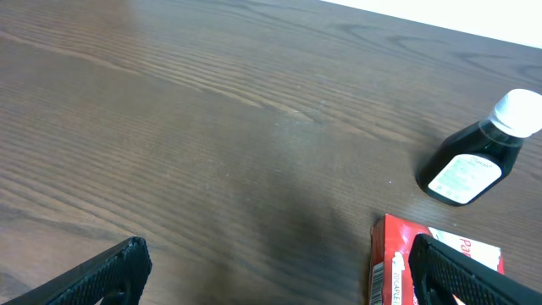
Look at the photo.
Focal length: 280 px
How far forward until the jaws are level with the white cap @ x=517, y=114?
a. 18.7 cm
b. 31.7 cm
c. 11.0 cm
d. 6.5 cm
c. 11.0 cm
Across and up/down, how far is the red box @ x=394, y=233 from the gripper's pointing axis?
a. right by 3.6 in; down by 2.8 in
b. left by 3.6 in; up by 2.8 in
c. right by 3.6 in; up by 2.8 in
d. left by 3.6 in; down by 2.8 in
a. right by 3.6 in; down by 2.8 in
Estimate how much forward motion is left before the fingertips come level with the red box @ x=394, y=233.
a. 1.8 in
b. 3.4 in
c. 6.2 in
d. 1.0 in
b. 3.4 in
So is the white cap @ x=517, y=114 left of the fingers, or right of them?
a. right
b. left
a. right
